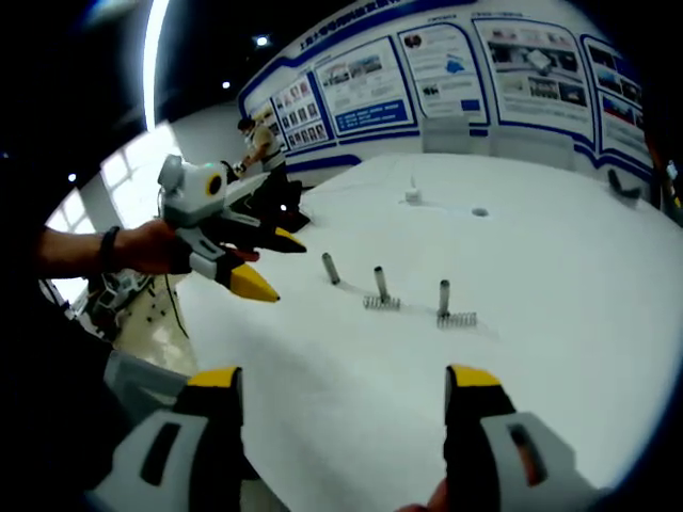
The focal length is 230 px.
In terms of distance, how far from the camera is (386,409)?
19.4cm

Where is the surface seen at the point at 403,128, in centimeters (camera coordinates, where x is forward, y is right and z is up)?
(198.1, 61.7, 142.4)

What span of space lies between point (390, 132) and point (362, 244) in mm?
2234

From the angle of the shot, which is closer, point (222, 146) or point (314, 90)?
point (314, 90)

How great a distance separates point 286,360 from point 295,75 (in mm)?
3426

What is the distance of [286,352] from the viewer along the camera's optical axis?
0.946 ft

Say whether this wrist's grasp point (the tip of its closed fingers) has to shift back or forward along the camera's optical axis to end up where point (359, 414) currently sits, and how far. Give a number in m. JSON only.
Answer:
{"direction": "forward", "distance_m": 0.071}

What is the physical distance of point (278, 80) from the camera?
244.7 cm

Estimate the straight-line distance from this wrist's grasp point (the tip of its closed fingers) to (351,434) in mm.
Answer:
123

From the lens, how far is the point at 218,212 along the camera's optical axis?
0.783 ft

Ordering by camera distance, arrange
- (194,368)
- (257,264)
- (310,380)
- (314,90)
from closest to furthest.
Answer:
(310,380) → (257,264) → (194,368) → (314,90)

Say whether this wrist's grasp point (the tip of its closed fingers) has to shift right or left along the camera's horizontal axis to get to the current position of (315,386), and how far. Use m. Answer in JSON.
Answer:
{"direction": "left", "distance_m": 0.039}

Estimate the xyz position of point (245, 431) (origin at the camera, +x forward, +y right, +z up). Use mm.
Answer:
(197, -121, -204)

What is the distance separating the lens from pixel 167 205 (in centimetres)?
17.8

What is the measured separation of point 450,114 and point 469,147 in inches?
17.69

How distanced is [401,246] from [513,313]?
0.236m

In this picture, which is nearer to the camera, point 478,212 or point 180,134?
point 478,212

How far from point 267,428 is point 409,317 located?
0.750 ft

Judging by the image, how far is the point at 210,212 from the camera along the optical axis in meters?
0.224

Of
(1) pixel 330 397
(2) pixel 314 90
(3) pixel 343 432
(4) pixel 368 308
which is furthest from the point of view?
(2) pixel 314 90

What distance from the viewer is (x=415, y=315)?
0.280 meters

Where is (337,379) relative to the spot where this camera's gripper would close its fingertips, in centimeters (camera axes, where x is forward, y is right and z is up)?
(11.3, -1.2, -7.2)

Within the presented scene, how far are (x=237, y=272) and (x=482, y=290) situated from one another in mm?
305

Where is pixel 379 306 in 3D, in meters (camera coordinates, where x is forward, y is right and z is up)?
(0.311, 0.049, -0.060)

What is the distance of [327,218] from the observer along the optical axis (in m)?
0.616

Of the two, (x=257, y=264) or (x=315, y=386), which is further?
(x=257, y=264)

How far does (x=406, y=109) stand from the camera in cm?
180.2
